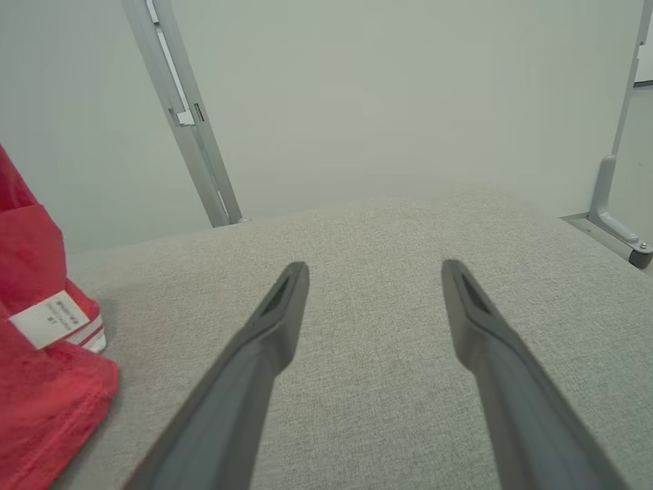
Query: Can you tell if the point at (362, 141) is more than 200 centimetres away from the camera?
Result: No
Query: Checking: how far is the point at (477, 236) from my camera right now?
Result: 35.4 centimetres
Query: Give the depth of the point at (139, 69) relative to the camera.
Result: 65.4 centimetres
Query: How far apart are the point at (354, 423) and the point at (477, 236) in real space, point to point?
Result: 24.4 centimetres
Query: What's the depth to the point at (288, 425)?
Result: 21.0 centimetres
